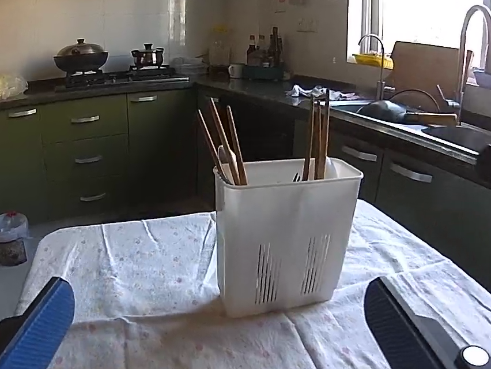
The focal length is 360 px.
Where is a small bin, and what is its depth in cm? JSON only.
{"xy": [283, 233], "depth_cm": 33.1}
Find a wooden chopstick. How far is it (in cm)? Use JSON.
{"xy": [232, 160], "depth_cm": 33.7}
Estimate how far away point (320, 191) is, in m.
0.32
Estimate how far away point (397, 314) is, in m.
0.09
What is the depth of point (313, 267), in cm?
35.8
